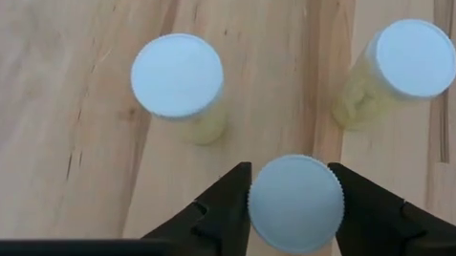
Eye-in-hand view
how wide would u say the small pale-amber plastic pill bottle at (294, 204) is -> 2.6 cm
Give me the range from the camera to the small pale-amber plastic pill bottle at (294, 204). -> 8.2 cm
